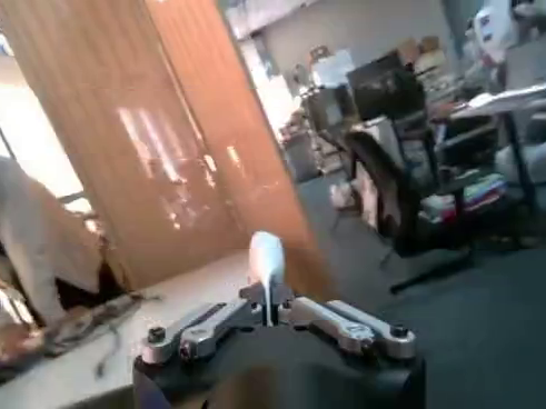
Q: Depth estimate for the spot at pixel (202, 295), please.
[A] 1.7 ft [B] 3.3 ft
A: B
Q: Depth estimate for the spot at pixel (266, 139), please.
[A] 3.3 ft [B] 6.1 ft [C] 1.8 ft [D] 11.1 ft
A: A
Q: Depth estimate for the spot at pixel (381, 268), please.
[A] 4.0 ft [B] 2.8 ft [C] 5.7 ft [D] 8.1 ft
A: D
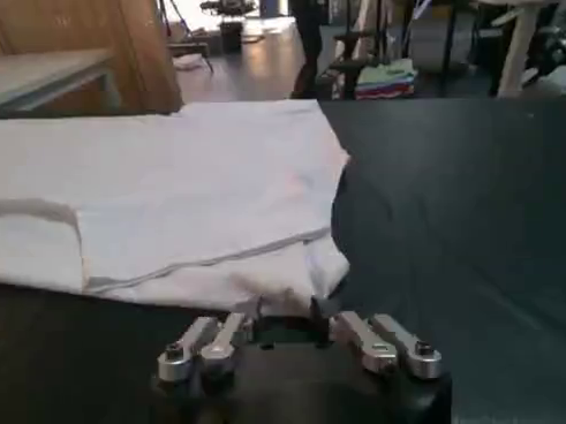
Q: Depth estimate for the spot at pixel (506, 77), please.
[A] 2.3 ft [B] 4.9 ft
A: B
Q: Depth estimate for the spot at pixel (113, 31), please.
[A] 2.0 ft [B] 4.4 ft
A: B
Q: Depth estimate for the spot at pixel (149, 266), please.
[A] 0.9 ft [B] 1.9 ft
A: A
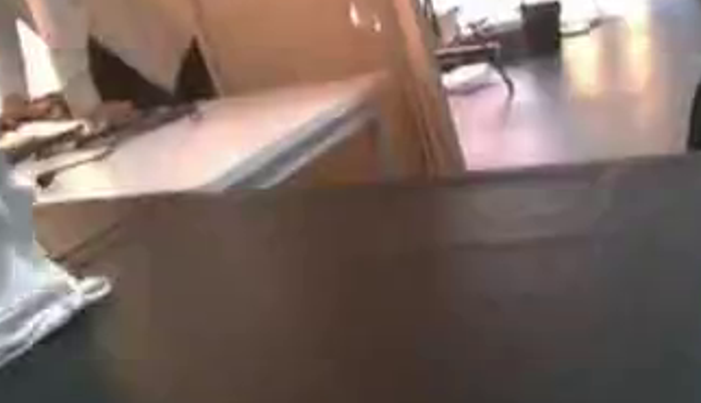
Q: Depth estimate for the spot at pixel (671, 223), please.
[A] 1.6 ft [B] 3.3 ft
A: A
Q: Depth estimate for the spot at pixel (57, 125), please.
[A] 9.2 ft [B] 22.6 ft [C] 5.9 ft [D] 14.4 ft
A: C
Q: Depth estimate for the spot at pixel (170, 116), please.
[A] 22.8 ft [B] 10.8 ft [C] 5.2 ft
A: C
